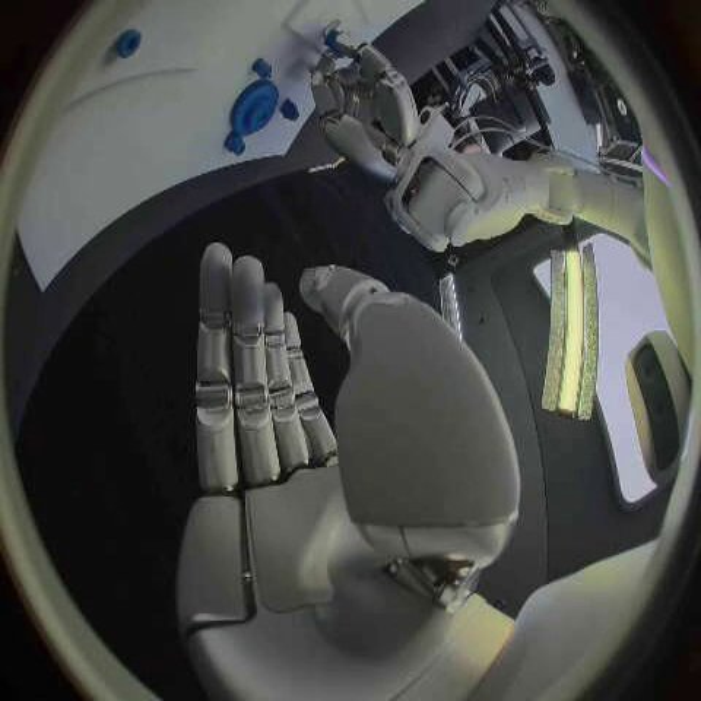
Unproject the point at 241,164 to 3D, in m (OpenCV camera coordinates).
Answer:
(-0.165, -0.236, 0.235)

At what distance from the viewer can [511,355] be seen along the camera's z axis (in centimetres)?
135.2

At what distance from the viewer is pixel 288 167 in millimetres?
376

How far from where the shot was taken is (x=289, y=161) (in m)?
0.356

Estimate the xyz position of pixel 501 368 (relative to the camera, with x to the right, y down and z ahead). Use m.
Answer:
(1.343, 0.133, 1.382)

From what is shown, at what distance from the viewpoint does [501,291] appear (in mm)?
1696

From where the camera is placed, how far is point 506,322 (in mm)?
1519

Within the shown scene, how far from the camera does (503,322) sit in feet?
5.082

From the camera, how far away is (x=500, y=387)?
132.4cm

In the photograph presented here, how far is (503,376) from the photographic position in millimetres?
1348

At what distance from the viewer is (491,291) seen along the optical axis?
5.939 ft
